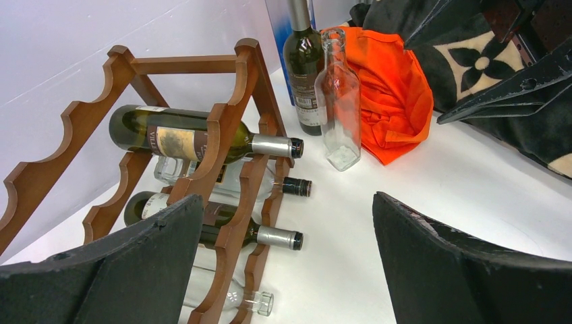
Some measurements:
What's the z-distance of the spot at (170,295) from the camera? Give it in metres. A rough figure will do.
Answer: About 0.11 metres.
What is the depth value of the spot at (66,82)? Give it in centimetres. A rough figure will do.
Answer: It's about 49 centimetres away.
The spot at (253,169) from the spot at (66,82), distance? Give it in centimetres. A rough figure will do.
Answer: Approximately 37 centimetres.
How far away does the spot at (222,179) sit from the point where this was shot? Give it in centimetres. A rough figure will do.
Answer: Maybe 49 centimetres.
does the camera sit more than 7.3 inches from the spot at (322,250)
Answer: yes
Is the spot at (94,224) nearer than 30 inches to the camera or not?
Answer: yes
